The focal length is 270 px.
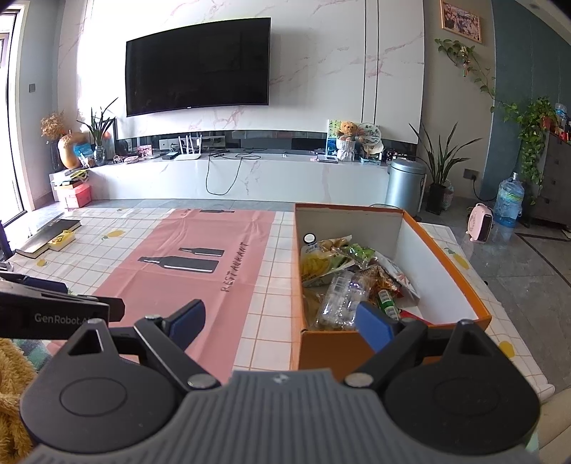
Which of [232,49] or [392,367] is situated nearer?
[392,367]

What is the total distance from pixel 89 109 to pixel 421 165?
2.881 metres

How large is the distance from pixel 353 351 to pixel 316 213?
29.1 cm

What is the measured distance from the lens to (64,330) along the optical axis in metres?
0.107

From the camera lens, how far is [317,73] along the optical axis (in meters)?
1.682

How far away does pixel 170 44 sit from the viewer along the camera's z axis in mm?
1487

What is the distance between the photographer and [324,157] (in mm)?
1880

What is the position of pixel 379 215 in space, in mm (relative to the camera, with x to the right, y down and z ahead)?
(180, -49, 474)

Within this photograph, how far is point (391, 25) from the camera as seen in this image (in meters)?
1.416

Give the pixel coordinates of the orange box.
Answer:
(453, 274)

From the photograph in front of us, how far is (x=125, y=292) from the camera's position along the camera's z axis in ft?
1.332

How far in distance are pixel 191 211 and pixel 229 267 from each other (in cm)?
30.7

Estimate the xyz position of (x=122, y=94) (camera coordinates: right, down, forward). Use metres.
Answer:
(-1.405, -1.287, 1.763)

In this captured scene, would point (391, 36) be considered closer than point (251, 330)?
No

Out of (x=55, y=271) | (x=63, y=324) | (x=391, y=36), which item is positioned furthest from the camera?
(x=391, y=36)

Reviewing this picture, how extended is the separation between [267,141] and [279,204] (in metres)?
0.555

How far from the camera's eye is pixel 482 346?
6.5cm

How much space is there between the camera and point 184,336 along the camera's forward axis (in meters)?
0.106
